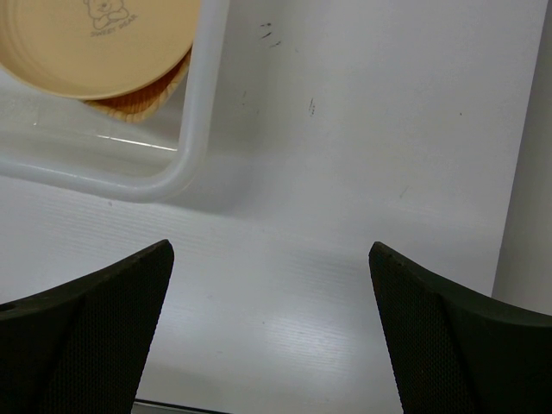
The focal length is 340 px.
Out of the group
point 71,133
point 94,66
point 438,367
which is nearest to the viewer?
point 438,367

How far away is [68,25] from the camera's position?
30.5 cm

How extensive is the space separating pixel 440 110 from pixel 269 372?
334mm

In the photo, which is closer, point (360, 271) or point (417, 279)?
point (417, 279)

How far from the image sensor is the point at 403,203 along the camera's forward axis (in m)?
0.361

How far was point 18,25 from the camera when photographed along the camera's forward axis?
30.0cm

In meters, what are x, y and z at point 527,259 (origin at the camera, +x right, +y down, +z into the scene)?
(0.267, 0.060, 0.367)

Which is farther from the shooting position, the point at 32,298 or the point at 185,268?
the point at 185,268

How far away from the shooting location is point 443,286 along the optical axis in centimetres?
9.4

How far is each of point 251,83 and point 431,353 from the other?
0.320 meters

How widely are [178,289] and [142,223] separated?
78mm

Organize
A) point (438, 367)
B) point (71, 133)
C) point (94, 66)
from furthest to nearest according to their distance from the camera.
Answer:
1. point (71, 133)
2. point (94, 66)
3. point (438, 367)

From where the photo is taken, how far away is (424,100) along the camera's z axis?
0.360m

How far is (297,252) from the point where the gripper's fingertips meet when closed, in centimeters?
21.1

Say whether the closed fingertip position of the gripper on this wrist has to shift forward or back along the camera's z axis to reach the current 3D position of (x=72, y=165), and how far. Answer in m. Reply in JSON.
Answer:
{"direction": "forward", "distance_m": 0.078}

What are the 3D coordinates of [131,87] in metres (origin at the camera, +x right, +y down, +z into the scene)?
(-0.128, -0.098, 0.281)

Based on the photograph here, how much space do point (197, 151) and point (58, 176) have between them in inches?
3.73

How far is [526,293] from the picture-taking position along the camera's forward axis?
0.366 metres

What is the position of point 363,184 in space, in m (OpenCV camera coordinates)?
(0.085, -0.022, 0.359)

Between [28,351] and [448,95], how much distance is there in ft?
1.315

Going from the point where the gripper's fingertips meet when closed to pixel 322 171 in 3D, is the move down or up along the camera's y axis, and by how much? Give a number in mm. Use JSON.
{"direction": "up", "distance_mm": 54}

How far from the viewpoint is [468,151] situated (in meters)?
0.364

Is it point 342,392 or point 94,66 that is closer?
point 94,66

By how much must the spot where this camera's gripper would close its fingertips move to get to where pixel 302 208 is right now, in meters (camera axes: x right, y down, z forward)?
(0.025, -0.015, 0.207)

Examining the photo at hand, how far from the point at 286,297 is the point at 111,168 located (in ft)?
0.701

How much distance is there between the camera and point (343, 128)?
0.357 m

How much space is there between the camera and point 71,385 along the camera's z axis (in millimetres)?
79
